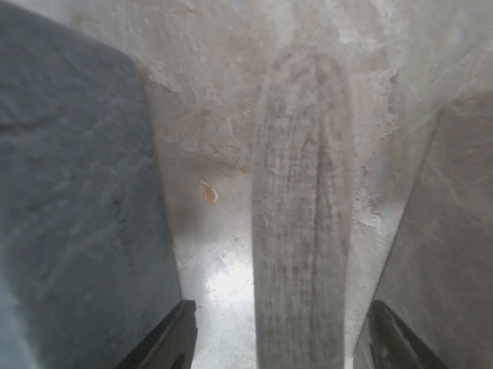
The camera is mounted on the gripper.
(1) Quick one: lateral offset from the jaws to the blue-grey case at (52, 175)? No need to be exact. Reply in plain English.
Solution: 61 mm left, roughly.
(2) In the wrist camera, up or down from the end effector centerline, how far is the blue-grey case at (52, 175)? No need to be exact. Reply in plain English.
Solution: It's 61 mm up.
(3) The blue-grey case at (52, 175) — depth? No need to be exact. Reply in plain English.
Solution: Roughly 60 mm.
